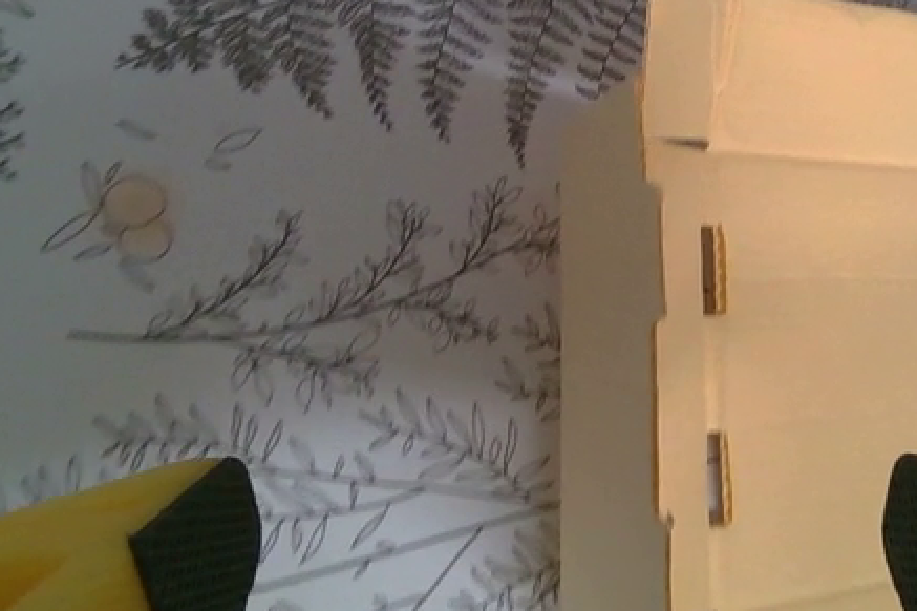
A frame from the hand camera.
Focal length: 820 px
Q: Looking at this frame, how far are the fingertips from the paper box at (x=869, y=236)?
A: 13.7 centimetres.
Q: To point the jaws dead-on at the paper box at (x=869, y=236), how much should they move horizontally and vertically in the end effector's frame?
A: Right: 7.6 centimetres / down: 2.7 centimetres.
